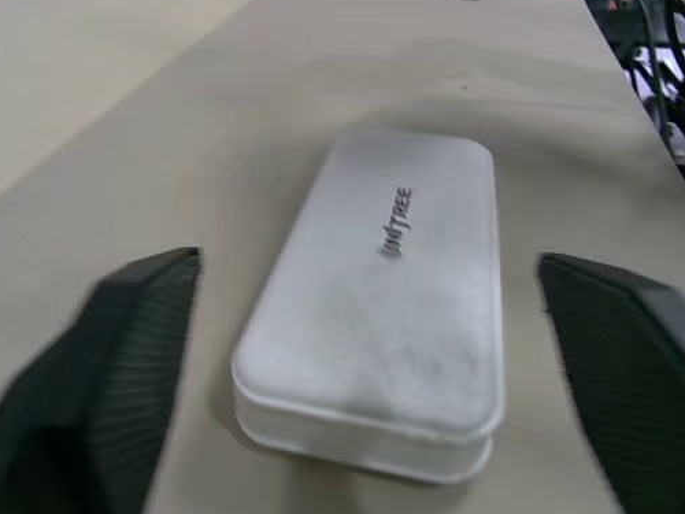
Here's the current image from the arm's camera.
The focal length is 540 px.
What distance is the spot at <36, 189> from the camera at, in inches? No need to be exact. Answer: 12 inches
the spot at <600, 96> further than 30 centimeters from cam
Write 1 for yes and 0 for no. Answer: 1
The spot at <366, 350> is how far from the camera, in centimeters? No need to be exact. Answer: 17 centimeters
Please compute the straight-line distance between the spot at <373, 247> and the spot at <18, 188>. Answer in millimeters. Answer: 223 millimeters
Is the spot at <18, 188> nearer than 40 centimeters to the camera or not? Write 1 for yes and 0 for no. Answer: 1
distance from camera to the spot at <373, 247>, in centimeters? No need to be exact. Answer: 21 centimeters
